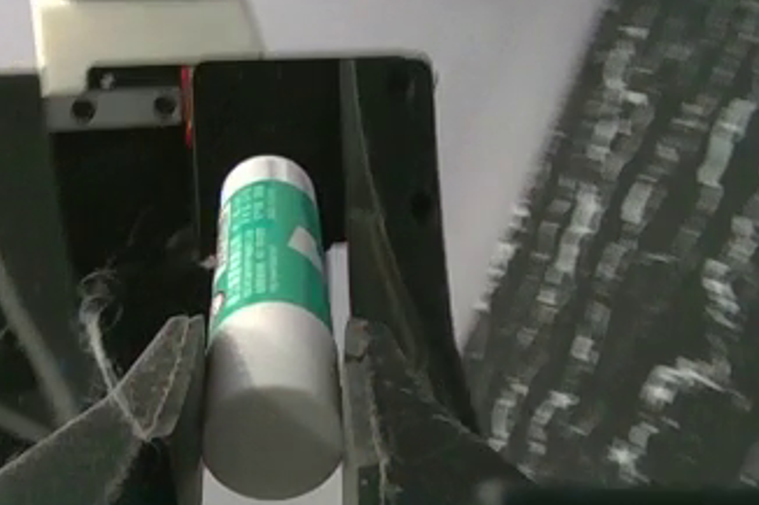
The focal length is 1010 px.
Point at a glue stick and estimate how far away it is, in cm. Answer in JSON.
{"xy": [271, 441], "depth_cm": 13.4}
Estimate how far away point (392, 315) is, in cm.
22.5
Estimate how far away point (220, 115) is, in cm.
24.6
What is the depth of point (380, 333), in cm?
13.5
